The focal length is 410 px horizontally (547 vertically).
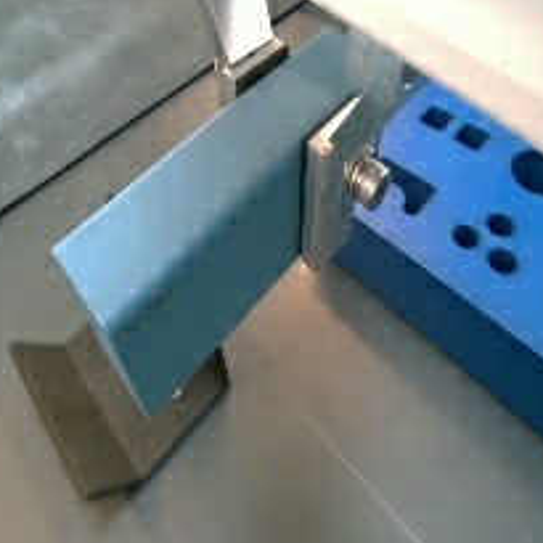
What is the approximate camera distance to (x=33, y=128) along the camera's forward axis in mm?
448

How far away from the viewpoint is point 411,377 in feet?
0.957

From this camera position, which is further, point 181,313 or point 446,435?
point 446,435

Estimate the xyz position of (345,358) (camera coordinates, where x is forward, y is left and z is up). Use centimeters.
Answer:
(30.5, -5.5, -4.9)

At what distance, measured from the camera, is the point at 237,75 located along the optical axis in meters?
0.134

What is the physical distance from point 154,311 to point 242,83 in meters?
0.065

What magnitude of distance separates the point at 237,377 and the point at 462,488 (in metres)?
0.159

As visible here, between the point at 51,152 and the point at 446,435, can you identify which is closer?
the point at 446,435

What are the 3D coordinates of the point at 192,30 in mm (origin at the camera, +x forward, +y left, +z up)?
(537, 102, 233)

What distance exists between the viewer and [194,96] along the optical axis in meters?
0.518

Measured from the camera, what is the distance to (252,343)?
12.62 inches

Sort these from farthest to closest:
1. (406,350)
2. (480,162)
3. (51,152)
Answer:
(51,152), (480,162), (406,350)

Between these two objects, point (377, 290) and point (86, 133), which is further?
point (86, 133)

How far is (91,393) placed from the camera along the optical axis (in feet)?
0.991

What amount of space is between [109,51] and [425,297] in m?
0.417

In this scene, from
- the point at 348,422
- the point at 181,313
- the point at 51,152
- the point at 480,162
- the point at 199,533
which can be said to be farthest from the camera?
the point at 51,152

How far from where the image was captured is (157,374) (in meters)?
0.115

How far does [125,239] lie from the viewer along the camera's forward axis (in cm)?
10.4

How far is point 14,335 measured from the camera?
0.348m

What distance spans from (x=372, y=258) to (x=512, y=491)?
0.477ft

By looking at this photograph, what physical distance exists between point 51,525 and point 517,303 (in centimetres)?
31.5

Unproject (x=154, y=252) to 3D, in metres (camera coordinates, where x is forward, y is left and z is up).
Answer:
(0.102, 0.029, 0.003)

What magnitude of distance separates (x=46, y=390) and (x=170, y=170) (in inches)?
8.72
